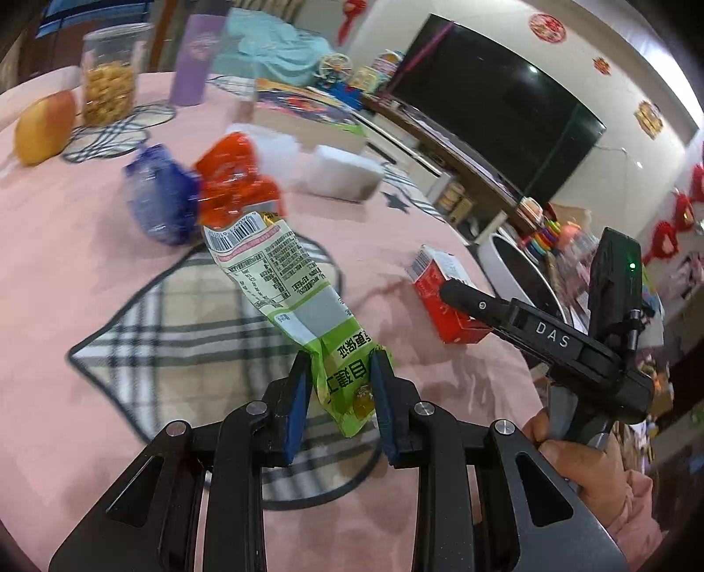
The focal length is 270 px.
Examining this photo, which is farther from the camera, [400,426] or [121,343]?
[121,343]

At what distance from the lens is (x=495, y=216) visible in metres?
1.284

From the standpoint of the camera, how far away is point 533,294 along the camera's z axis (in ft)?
1.362

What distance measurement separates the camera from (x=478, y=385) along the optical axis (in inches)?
8.28

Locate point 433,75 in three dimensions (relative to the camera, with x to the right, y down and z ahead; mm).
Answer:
(560, -1272, 1163)

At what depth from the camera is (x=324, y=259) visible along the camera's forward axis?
22.2 centimetres

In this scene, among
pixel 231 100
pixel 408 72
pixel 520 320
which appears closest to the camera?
pixel 520 320

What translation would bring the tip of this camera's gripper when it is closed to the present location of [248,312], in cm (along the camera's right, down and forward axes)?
(-5.6, -2.1, 3.4)

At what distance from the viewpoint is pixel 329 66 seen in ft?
4.658

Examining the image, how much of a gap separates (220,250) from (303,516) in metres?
0.142

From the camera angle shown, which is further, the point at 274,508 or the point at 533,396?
the point at 533,396

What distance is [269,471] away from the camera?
112 mm

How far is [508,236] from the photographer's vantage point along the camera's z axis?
1175mm

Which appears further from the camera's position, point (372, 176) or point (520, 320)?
point (372, 176)

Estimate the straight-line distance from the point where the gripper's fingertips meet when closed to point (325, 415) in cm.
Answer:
4.0

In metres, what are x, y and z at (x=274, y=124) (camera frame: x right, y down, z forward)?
(-0.085, -0.218, 0.306)

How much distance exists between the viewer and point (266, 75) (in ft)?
4.298

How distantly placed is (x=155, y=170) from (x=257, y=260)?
0.093m

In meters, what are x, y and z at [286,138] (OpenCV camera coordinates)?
(-0.049, -0.142, 0.226)

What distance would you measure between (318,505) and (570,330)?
0.159 metres

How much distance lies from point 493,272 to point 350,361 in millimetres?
284

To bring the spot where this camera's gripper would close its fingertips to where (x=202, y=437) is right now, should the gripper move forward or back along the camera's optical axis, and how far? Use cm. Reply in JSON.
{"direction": "back", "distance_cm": 6.4}

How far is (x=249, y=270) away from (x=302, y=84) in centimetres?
199.4

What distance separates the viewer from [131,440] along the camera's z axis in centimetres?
8.8

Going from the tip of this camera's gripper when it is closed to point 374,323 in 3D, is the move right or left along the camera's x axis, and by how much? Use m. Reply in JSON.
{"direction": "right", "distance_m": 0.027}

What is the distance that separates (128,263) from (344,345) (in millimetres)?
152

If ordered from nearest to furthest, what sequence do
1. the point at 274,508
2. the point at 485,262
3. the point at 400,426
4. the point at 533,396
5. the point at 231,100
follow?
the point at 400,426 → the point at 274,508 → the point at 533,396 → the point at 485,262 → the point at 231,100
